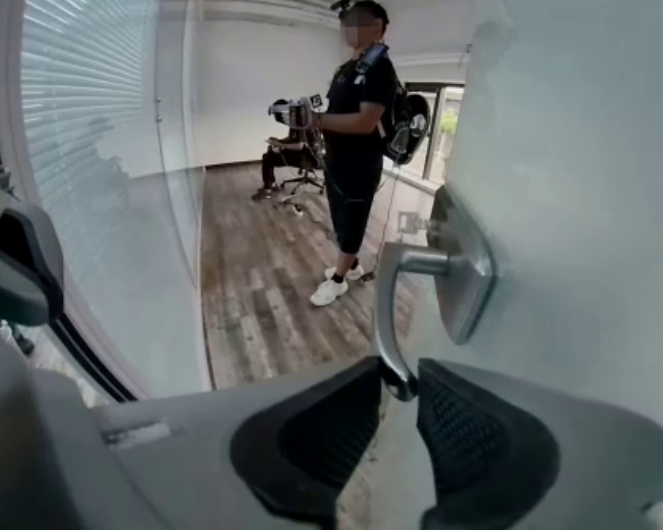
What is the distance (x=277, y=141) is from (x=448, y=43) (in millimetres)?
2746

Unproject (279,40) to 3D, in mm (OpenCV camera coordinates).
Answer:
(-1191, -3873, 3297)

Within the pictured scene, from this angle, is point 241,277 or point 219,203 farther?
point 219,203

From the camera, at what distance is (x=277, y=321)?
5.009ft

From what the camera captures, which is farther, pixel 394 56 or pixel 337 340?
pixel 394 56

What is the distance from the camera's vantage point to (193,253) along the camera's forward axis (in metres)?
1.95

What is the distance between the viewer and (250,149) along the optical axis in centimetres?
430.0

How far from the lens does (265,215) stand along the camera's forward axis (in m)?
2.78

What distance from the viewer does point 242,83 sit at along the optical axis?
141.45 inches

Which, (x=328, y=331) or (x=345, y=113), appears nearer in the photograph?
(x=345, y=113)

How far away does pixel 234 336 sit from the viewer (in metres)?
1.45

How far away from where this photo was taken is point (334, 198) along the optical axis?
129.3 cm

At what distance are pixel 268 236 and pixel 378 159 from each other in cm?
156.3

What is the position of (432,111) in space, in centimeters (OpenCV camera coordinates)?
(165.8, -271.1, 340.4)

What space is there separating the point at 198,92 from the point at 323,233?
3.60 m

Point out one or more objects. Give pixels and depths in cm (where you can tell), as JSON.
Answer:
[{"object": "bystander", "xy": [358, 133], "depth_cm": 99.3}, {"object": "oblong metal plate", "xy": [462, 263]}]

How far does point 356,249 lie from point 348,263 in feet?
0.41

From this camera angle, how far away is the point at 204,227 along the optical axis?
2583 mm
